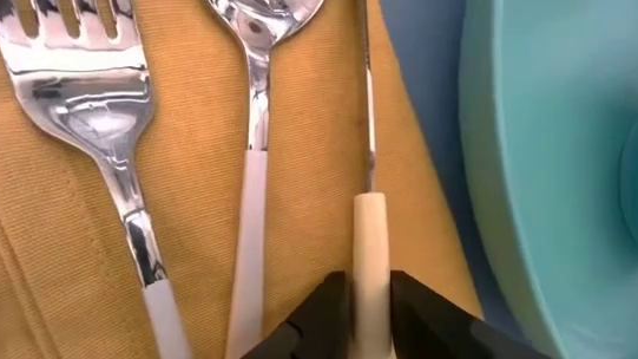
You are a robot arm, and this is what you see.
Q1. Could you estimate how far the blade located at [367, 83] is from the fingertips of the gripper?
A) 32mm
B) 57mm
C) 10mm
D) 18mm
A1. B)

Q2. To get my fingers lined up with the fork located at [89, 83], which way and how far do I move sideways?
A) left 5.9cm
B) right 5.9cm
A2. A)

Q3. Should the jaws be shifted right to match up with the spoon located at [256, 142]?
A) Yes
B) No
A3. B)

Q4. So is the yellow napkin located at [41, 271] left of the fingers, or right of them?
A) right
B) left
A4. B)

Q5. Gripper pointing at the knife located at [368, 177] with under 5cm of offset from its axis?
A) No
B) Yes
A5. B)

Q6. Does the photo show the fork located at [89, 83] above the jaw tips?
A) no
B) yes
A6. B)

